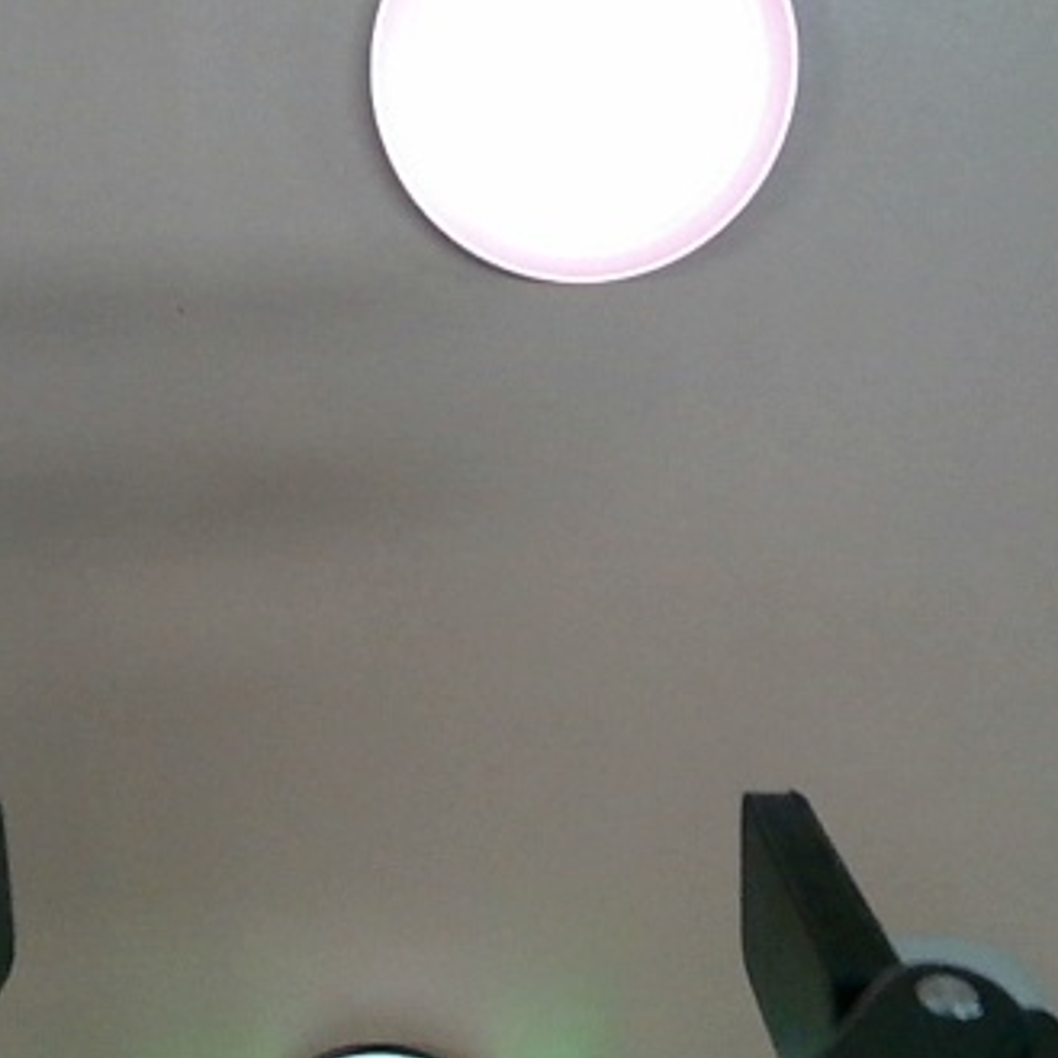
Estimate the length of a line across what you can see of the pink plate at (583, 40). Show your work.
Actual span ≈ 19.5 cm
Edges: (371, 64), (795, 64)
Span in the image = 795 - 371 = 424 px
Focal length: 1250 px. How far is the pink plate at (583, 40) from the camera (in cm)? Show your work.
Distance from the camera = focal length · actual span / span in the image = 1250 · 19.5 / 424 = 57.5 cm
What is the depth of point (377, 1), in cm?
58.5
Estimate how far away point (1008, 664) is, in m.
0.653
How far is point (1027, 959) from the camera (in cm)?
69.2
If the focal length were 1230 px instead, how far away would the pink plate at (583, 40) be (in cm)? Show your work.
Distance from the camera = focal length · actual span / span in the image = 1230 · 19.5 / 424 = 56.6 cm
